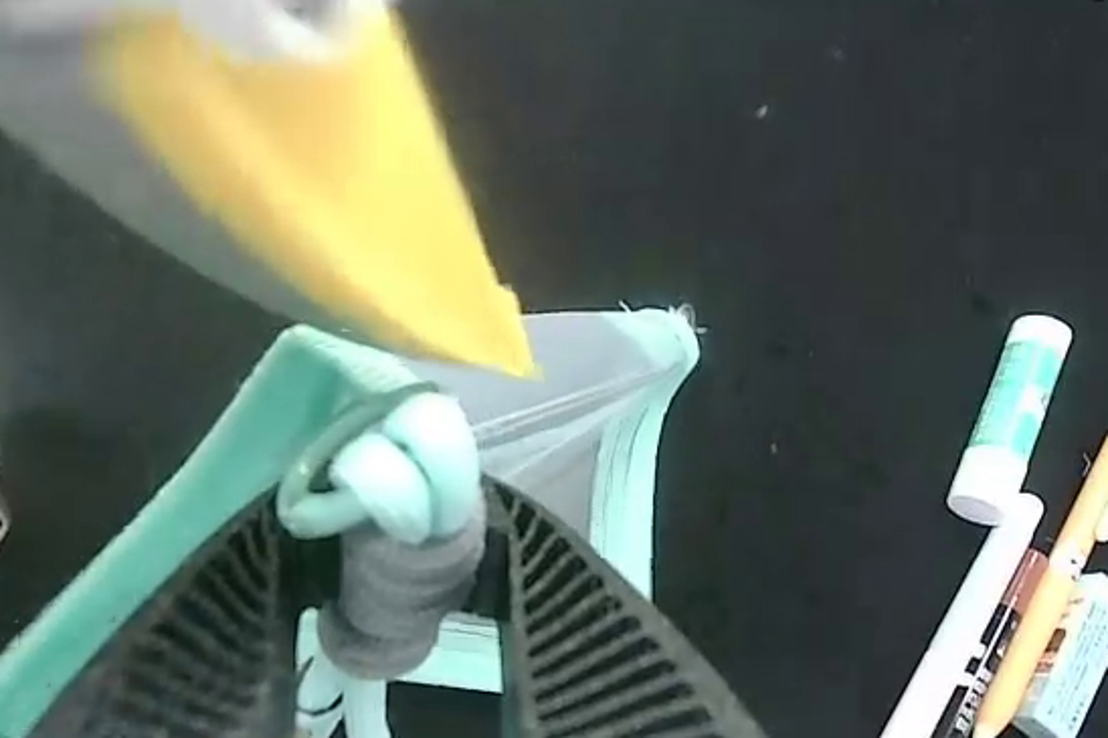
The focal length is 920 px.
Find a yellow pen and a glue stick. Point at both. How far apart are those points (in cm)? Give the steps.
Yellow pen: at (1092, 516), depth ≈ 32.0 cm
Glue stick: at (993, 462), depth ≈ 31.8 cm
Offset across the image ≈ 4.1 cm
Depth offset = 32.0 − 31.8 = 0.2 cm
Straight-line distance = √(offset across the image² + depth offset²) = √(4.1² + 0.2²) = 4.1 cm
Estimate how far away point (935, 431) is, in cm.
31.9
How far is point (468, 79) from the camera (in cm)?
32.0
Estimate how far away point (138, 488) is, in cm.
26.8
